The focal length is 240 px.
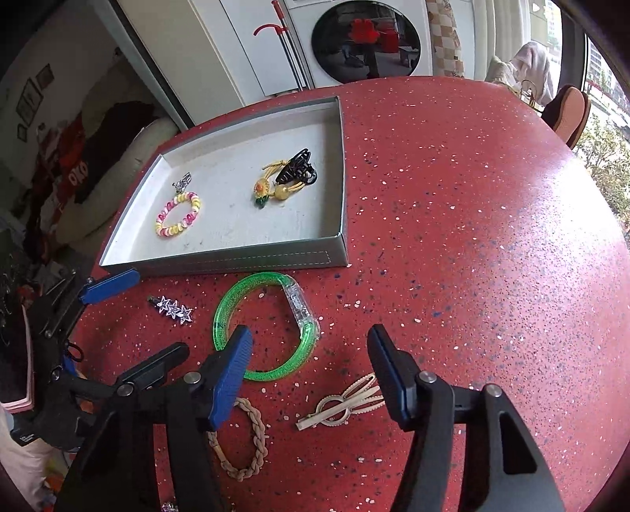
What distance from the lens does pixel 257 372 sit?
0.149 m

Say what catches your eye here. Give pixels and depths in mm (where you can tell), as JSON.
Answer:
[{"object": "braided band", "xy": [244, 441]}, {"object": "beige clip", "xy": [343, 401], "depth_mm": 126}, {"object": "grey tray", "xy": [276, 259], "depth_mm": 164}, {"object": "pink-yellow coil bracelet", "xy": [178, 214]}, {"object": "green bangle", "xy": [268, 327]}, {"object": "star hair clip", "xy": [173, 308], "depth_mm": 183}]

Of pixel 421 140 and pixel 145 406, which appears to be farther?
pixel 421 140

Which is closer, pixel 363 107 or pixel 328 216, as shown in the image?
pixel 328 216

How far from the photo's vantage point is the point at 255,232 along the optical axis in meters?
0.200

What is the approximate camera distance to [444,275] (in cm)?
14.4

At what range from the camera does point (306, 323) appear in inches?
5.54

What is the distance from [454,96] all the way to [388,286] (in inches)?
12.74

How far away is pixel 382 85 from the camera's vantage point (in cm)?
29.1

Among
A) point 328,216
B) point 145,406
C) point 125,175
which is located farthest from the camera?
point 125,175

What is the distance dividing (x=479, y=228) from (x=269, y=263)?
0.162 m

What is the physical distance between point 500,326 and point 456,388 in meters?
0.085

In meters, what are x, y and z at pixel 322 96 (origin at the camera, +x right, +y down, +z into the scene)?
(0.022, -0.274, 0.314)

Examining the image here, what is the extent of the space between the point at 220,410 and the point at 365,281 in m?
0.120

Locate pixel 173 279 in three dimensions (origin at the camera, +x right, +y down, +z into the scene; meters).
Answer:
(-0.131, 0.011, 0.209)

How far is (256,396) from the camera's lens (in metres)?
0.141

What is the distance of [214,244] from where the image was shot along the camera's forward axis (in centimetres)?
20.9

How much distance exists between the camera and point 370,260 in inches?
6.44
